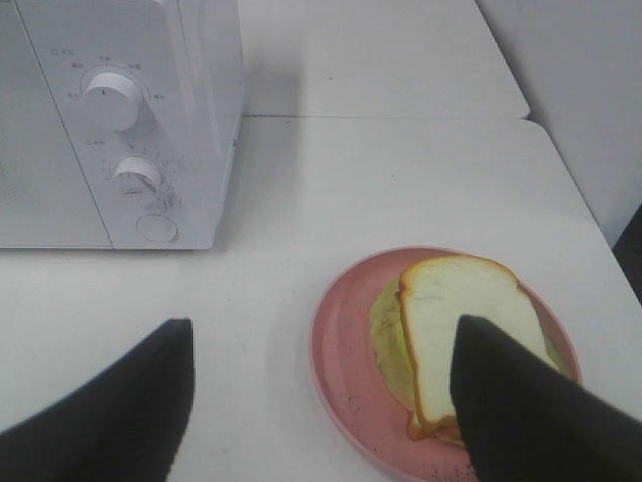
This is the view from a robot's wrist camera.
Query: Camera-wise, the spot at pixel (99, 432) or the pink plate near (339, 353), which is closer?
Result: spot at pixel (99, 432)
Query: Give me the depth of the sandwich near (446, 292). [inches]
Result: 16.2
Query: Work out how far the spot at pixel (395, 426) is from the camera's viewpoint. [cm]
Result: 39.3
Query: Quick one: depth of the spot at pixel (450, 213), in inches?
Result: 21.7
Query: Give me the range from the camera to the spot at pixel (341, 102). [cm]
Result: 69.2
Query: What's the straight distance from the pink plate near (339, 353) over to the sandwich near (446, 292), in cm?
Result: 10.2
